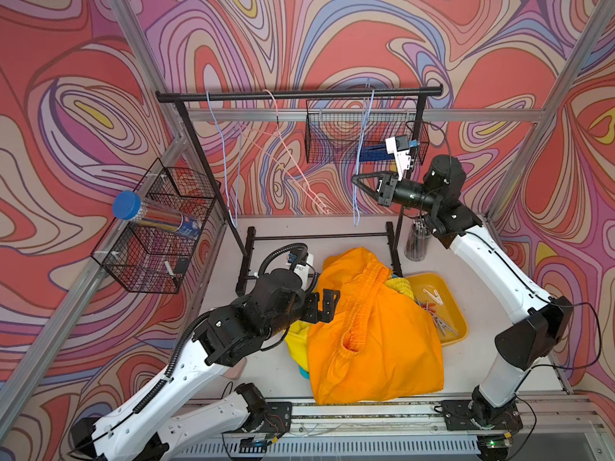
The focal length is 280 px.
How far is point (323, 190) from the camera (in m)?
1.160
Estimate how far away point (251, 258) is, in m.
1.085
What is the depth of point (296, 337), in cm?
75.8
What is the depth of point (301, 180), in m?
1.131
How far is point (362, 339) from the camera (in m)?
0.719
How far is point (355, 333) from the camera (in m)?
0.737
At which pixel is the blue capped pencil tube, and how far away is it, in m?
(189, 226), 0.766 m
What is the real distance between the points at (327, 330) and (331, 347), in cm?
4.5
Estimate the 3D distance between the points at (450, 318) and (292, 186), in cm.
77.0
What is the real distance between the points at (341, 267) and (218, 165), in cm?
63.2
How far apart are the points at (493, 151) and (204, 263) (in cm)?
118.6
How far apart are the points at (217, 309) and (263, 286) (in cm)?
8.7
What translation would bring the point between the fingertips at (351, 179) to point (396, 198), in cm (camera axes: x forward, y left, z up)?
-3.3, -9.6, -4.7
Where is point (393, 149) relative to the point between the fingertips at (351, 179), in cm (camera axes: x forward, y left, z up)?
-5.5, -8.4, 5.1
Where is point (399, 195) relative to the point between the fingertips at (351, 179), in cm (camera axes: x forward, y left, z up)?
-3.8, -10.1, -4.1
